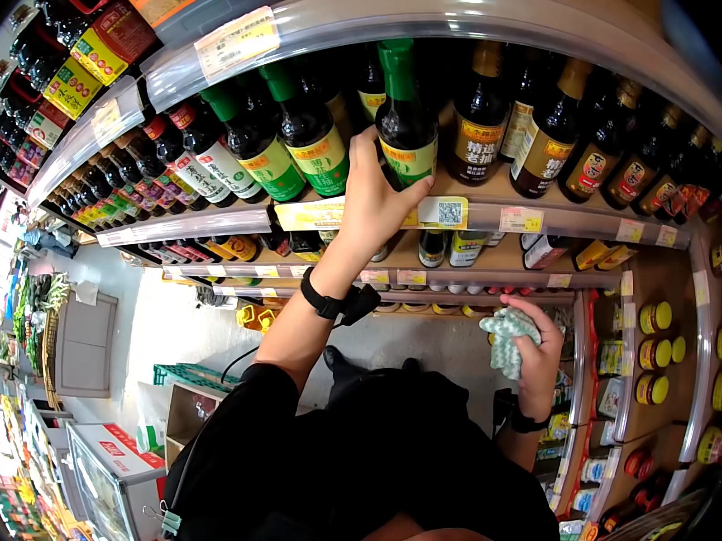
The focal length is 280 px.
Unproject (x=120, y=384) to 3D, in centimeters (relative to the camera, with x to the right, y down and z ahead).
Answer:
(-238.6, 113.8, 181.6)

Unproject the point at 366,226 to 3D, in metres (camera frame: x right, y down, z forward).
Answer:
(0.006, -0.050, 0.314)

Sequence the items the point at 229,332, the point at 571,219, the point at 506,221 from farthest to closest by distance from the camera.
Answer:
1. the point at 229,332
2. the point at 571,219
3. the point at 506,221

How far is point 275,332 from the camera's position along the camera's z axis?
394mm

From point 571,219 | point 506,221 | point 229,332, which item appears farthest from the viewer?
point 229,332

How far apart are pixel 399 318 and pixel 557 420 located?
43.62 inches

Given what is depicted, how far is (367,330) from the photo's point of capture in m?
1.59

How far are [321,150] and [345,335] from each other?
140.2cm

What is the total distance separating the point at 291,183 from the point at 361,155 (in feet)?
0.45

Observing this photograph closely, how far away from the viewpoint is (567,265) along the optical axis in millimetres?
596

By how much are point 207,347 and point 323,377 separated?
0.93m

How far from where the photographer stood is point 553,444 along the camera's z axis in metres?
0.97

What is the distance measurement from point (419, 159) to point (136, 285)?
9.997 ft

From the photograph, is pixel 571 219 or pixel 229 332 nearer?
pixel 571 219

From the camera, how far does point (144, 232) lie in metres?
0.53

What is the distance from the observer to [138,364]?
182.2 cm

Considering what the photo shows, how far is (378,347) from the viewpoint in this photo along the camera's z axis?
1.58 meters

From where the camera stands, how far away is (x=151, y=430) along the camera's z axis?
0.88 m

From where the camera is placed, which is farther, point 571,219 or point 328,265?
point 571,219

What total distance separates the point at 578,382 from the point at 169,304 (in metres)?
2.72

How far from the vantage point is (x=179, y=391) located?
1002 mm

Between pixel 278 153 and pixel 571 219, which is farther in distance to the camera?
pixel 571 219

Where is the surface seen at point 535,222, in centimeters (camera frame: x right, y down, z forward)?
(26.8, -7.4, 36.3)
